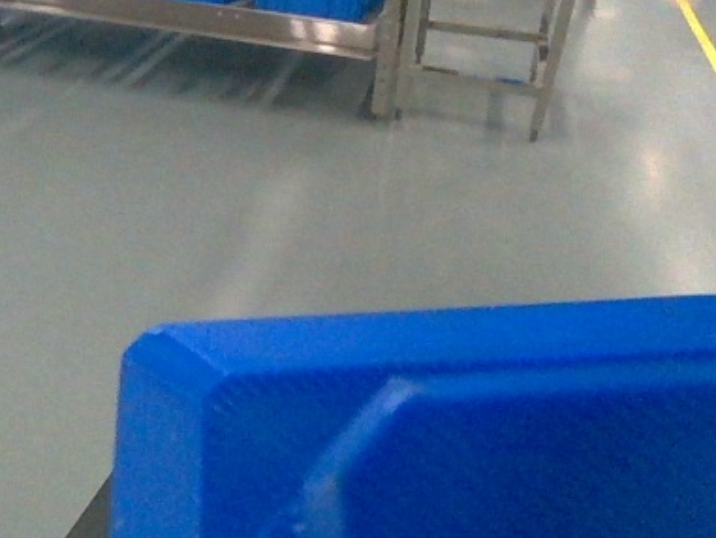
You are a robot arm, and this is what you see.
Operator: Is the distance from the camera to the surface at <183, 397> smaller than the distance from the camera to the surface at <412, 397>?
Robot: No
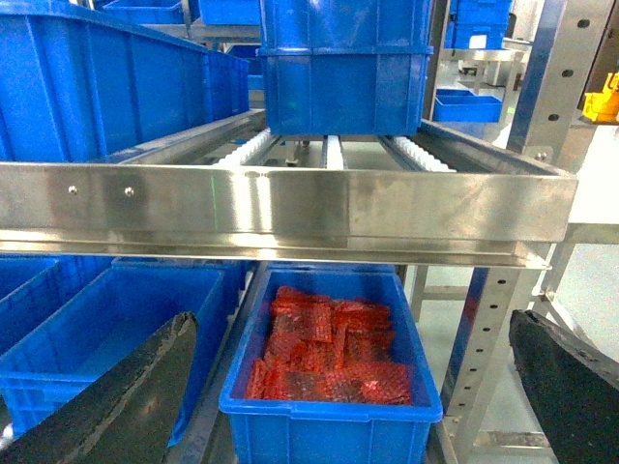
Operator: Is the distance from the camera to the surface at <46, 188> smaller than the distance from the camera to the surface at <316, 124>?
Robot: Yes
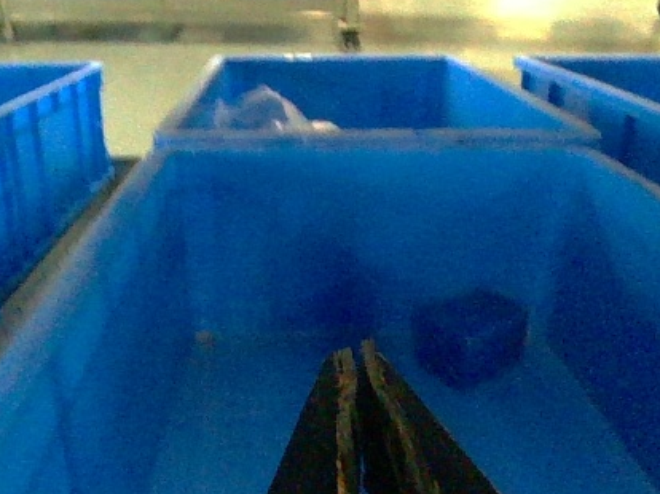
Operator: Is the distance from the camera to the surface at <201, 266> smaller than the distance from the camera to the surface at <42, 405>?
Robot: No
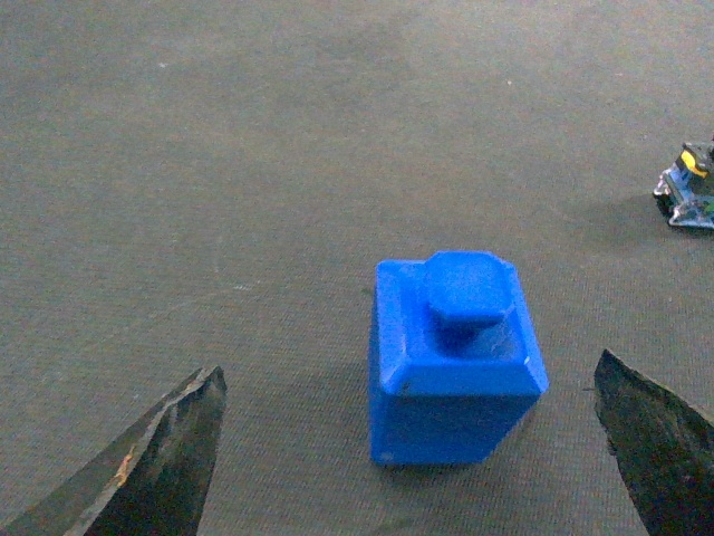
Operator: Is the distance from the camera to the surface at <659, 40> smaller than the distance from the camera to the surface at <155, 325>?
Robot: No
